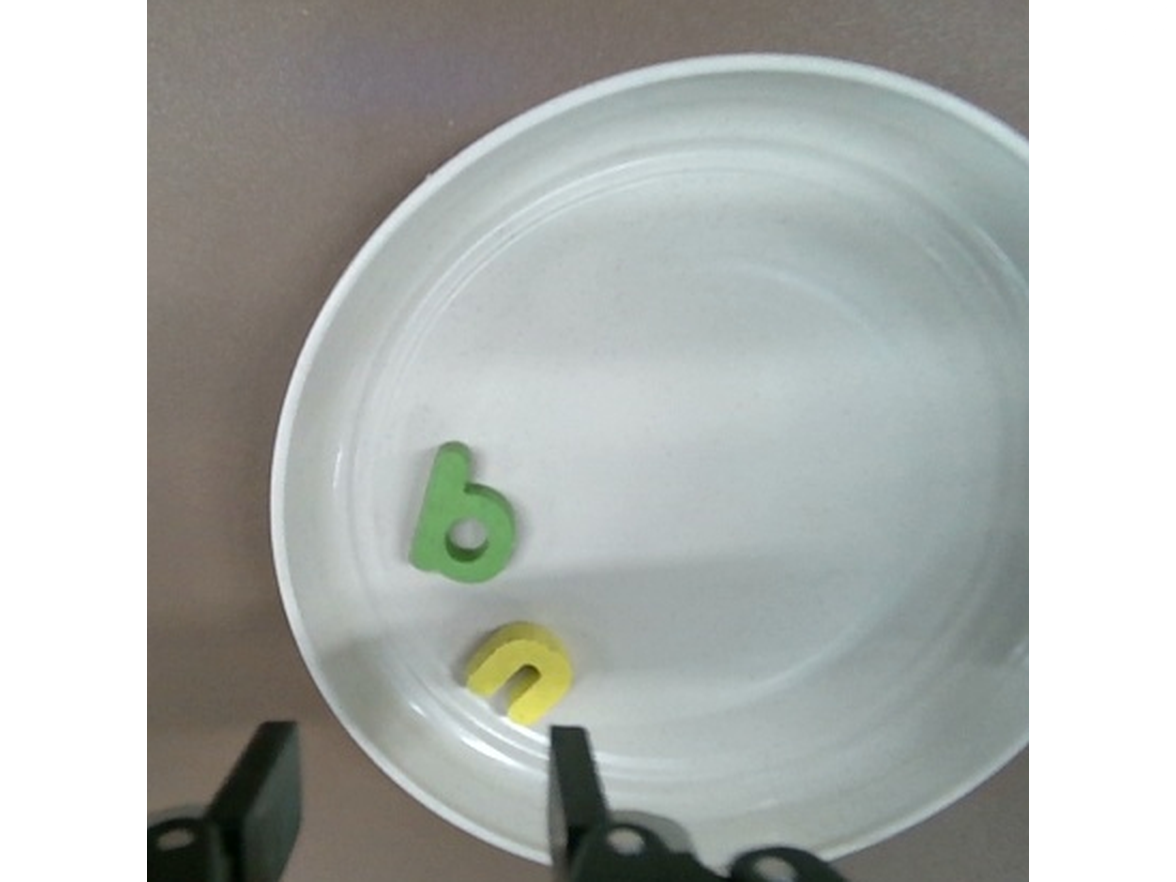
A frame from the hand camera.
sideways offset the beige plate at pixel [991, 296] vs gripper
Right by 124 mm
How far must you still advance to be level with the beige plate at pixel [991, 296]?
Roughly 28 mm
